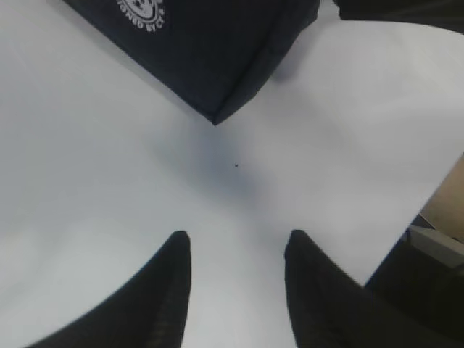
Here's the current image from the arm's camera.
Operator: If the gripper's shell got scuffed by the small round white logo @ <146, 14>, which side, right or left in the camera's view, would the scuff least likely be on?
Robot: right
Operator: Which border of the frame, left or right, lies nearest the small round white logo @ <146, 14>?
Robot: left
